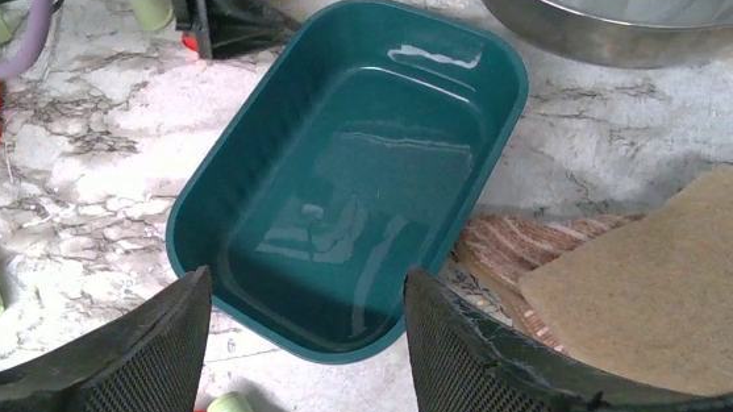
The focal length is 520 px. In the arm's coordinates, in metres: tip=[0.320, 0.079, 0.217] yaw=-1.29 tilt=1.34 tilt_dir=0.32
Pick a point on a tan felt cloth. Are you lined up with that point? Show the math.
Tan felt cloth: at (637, 304)
Where the gripper would land, going straight down: (358, 392)
Error right in the image ≈ 0.154 m
Error up in the image ≈ 0.033 m
Image right, in the arm's axes = (cos(yaw), sin(yaw)) = (cos(-1.29), sin(-1.29)) = (0.277, -0.961)
Image up, in the arm's axes = (-sin(yaw), cos(yaw)) = (0.961, 0.277)
Move = error right × image right + error up × image up = 0.154 × (0.277, -0.961) + 0.033 × (0.961, 0.277) = (0.074, -0.139) m
Target = tip + move = (0.320, 0.079) + (0.074, -0.139) = (0.394, -0.060) m
Distance to move = √(0.074² + (-0.139)²) = 0.157 m
Lined up (within 0.02 m)? 0.157 ≥ 0.02, so no
